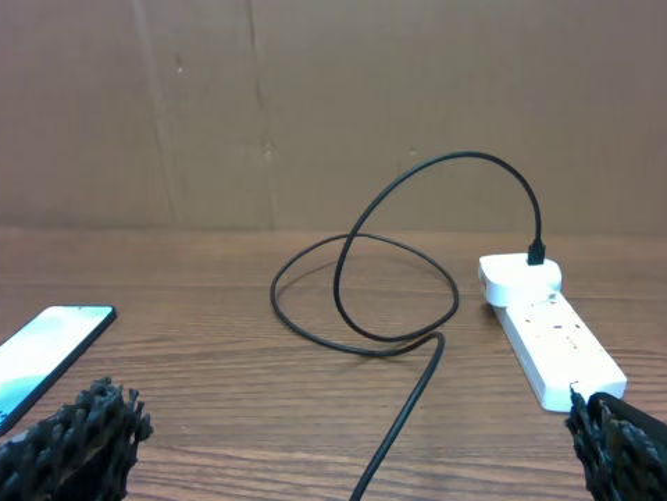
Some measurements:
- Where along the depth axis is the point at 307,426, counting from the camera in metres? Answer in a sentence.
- The point at 307,426 appears at a camera distance of 0.326 m.
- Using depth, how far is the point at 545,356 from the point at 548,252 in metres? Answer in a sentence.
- The segment joining the point at 545,356 and the point at 548,252 has a length of 0.248 m.
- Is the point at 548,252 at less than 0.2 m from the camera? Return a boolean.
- false
